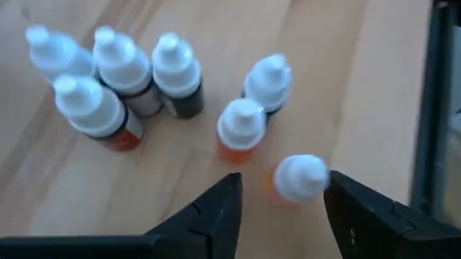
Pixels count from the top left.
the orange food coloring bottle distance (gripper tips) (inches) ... 0.7
